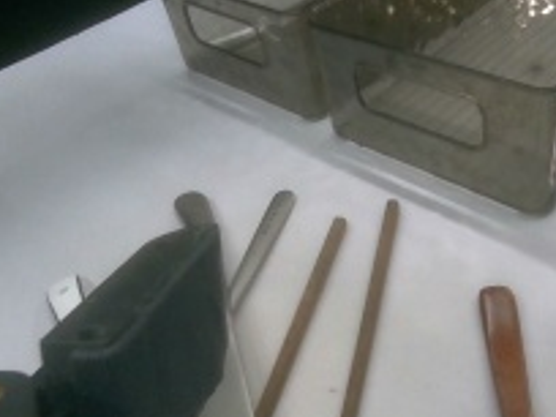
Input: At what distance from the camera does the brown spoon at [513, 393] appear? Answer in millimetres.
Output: About 216 millimetres
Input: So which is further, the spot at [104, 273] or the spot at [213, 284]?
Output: The spot at [104, 273]
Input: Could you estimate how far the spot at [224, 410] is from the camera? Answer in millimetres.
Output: About 234 millimetres
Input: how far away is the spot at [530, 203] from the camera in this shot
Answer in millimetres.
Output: About 283 millimetres
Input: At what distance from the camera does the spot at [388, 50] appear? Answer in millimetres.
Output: About 292 millimetres
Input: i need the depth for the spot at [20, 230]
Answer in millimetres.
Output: About 380 millimetres
